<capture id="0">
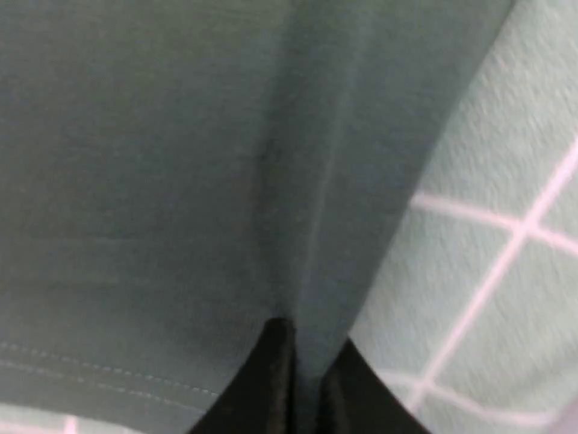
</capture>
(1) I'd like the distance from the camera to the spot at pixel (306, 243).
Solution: ~10.3 centimeters
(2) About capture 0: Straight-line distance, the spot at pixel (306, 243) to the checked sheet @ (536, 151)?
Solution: ~4.4 centimeters
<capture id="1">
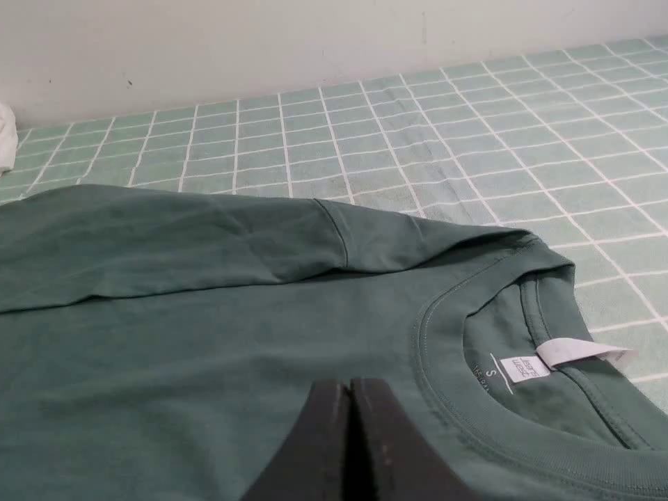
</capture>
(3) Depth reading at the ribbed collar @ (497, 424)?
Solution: ~30.0 centimeters
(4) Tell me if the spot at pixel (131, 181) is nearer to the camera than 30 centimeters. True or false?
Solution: False
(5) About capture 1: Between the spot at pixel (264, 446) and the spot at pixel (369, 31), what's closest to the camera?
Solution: The spot at pixel (264, 446)
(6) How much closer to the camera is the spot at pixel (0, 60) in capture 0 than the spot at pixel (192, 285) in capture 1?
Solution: 34.2 centimeters
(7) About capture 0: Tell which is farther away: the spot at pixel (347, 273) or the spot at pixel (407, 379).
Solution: The spot at pixel (407, 379)
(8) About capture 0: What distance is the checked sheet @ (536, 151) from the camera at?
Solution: ~9.6 centimeters
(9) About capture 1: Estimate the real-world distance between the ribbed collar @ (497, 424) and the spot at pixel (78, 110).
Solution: ~64.1 centimeters
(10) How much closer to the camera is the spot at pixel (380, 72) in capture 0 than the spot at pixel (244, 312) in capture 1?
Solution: 31.3 centimeters
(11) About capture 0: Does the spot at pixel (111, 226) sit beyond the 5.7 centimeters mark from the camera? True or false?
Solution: True
